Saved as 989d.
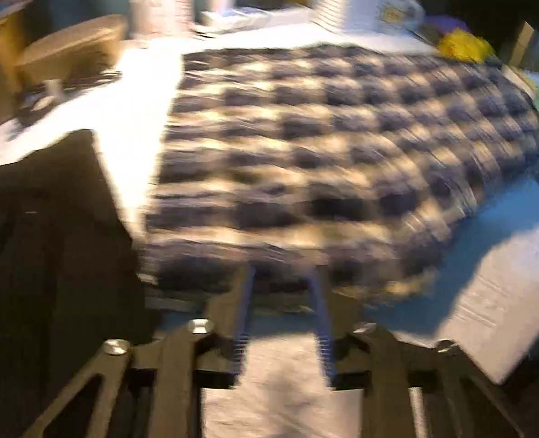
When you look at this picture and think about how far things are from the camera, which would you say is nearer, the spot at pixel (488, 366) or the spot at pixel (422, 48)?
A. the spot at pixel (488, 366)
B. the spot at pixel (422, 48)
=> A
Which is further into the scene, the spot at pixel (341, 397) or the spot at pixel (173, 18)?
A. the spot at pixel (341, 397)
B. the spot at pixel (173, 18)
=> B
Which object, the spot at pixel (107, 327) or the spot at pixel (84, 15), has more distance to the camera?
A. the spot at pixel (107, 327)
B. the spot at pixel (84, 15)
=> B
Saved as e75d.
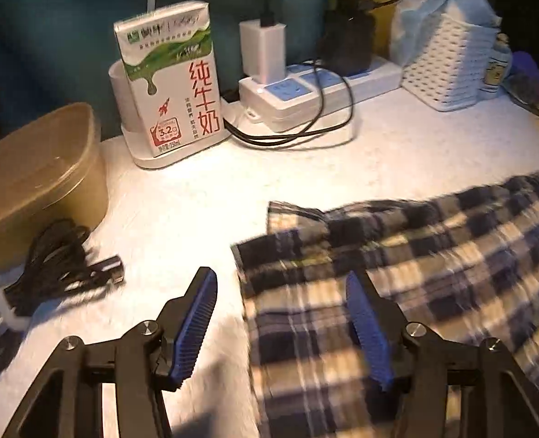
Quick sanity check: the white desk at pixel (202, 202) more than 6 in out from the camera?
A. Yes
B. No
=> A
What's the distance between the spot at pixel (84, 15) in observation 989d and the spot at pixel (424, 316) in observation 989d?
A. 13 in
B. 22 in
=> B
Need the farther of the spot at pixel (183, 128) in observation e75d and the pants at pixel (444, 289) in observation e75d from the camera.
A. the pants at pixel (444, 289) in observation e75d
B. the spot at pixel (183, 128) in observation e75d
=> B
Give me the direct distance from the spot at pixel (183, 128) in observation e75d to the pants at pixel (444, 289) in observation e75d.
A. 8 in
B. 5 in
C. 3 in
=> A
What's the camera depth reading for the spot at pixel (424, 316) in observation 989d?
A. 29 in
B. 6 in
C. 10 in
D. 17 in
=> B
